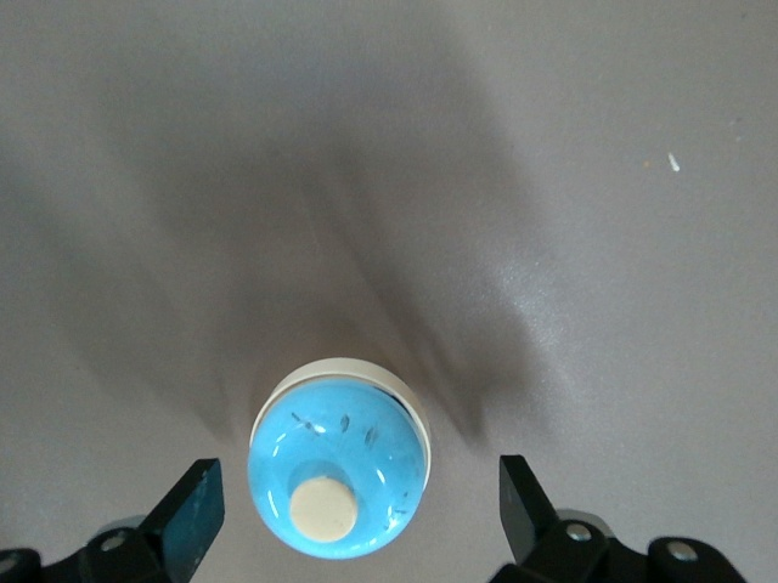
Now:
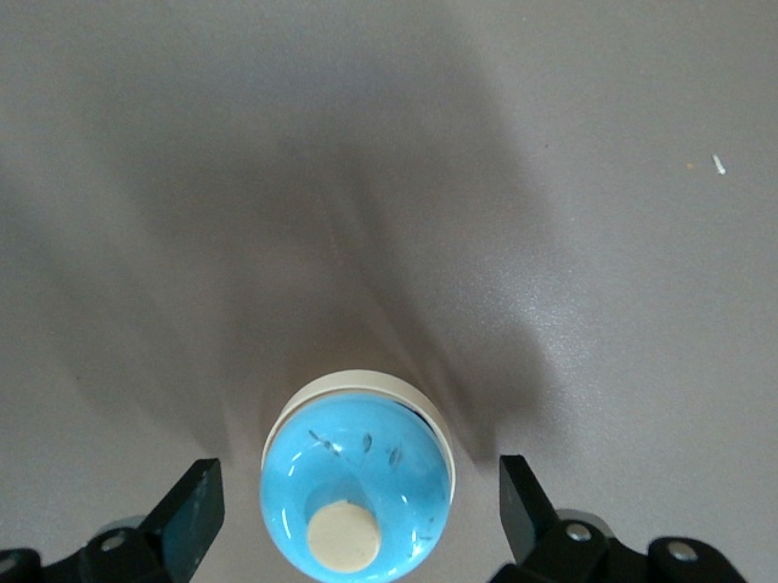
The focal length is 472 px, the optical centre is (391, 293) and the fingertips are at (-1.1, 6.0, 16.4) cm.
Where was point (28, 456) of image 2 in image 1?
[32, 441]
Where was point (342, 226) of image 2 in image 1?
[334, 222]
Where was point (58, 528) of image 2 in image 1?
[61, 509]
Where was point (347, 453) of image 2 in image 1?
[326, 433]
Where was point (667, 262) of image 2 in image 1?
[628, 254]
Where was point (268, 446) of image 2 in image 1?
[256, 426]
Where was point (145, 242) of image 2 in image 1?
[149, 233]
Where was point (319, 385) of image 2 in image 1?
[304, 371]
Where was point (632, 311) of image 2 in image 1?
[596, 300]
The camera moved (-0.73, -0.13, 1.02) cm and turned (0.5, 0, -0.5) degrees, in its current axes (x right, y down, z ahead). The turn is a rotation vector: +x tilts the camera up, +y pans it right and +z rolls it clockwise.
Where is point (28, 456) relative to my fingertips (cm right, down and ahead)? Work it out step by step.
Match in image 1: (32, 441)
Lens distortion: small, but the point shifts too little to triangulate reliably
Depth ~ 16.6 cm
Right of the camera = (x - centre x) * depth / focal length = (28 - 391) * 16.6 / 472 = -12.8 cm
Down from the camera = (y - centre y) * depth / focal length = (456 - 293) * 16.6 / 472 = 5.7 cm
From the fingertips = (right, down, depth) - fingertips = (-12.8, 5.7, 16.6) - (-1.1, 6.0, 16.4) = (-11.7, -0.3, 0.2) cm
Between the fingers? no
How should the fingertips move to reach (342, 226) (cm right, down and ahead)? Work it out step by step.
Match in image 1: (334, 222)
Lens distortion: small
With the camera's turn undone = (334, 222) rotated by (-0.5, 0, 0.5) degrees = (335, 226)
Shift in x = 335 - 342 = -7 px, too small to triangulate
Depth ~ 14.8 cm
Right of the camera = (x - centre x) * depth / focal length = (342 - 391) * 14.8 / 472 = -1.5 cm
Down from the camera = (y - centre y) * depth / focal length = (226 - 293) * 14.8 / 472 = -2.1 cm
From the fingertips = (right, down, depth) - fingertips = (-1.5, -2.1, 14.8) - (-1.1, 6.0, 16.4) = (-0.4, -8.1, -1.6) cm
Between the fingers? no
